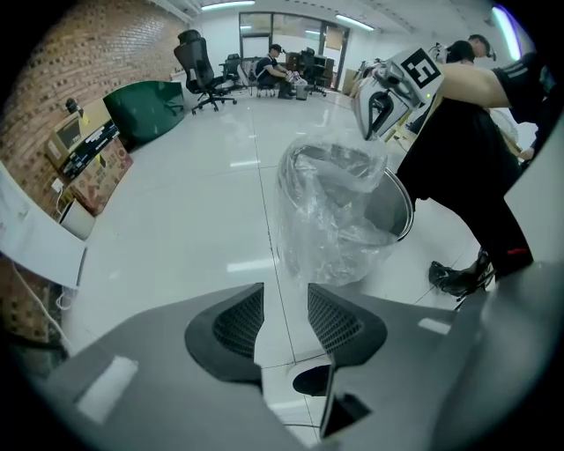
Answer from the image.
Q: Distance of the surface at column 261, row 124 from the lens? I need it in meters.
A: 1.054 m
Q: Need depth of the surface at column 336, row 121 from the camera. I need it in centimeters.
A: 130.5 cm
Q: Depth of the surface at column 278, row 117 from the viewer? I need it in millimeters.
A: 1199 mm
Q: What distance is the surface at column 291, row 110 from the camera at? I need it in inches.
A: 55.3 in
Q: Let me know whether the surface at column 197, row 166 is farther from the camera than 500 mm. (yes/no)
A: yes
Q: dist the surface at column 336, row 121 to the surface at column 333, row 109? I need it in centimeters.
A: 73.6 cm
